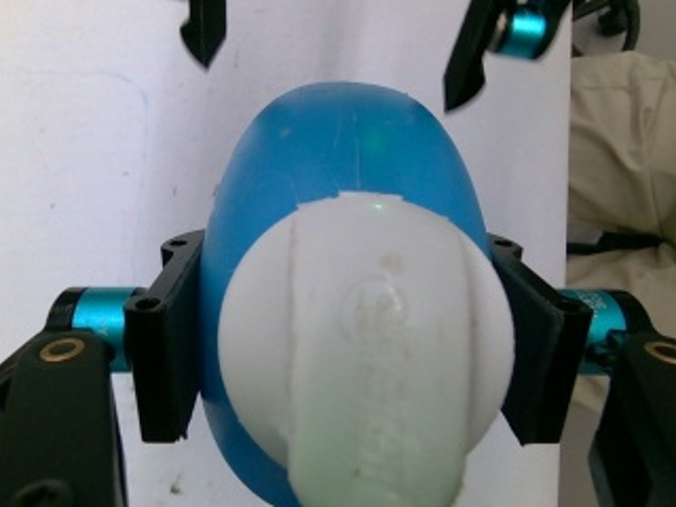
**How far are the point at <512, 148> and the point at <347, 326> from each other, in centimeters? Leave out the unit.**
31.2

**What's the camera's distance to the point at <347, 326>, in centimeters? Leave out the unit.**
5.5

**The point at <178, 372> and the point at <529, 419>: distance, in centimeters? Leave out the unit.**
6.3

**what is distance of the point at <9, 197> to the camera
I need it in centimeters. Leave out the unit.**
31.9

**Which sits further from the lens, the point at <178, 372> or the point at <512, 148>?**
point at <512, 148>

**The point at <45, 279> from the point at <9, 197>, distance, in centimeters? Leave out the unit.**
6.9

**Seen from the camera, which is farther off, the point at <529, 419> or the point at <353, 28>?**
point at <353, 28>

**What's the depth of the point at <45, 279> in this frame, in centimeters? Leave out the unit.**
31.5

